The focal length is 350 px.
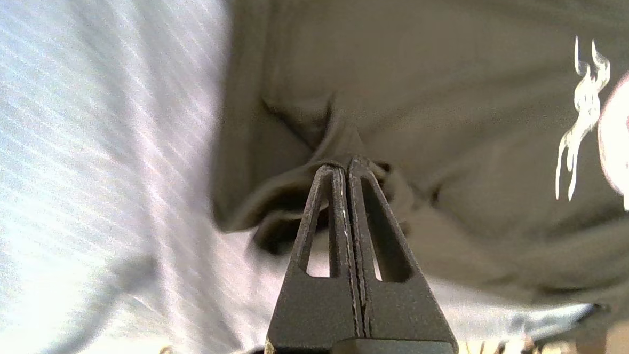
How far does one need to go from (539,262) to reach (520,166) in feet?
0.30

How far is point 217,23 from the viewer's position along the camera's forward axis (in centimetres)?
18.6

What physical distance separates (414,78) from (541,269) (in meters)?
0.22

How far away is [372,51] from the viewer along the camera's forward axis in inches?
9.03

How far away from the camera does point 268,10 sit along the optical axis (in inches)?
7.73

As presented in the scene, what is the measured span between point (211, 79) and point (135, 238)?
96 millimetres

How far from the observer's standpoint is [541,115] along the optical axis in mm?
301

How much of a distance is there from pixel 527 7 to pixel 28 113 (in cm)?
35.5

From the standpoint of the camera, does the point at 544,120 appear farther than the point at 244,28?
Yes

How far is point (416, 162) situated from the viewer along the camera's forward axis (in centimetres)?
25.3

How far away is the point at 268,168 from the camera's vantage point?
20.7 cm

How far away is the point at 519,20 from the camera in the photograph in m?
0.29

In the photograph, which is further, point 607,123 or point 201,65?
point 607,123

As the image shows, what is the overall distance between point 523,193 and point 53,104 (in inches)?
13.51

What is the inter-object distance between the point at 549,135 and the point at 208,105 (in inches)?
11.50

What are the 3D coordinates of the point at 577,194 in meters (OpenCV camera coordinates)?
(0.256, 0.017, 0.337)

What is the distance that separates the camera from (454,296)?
283 millimetres

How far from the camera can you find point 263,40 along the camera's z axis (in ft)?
0.65

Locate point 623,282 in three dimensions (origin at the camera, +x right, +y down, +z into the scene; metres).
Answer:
(0.325, 0.111, 0.363)

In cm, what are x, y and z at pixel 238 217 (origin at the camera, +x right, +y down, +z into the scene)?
(-4.4, 2.3, 19.7)

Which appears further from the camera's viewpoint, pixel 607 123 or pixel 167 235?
pixel 607 123
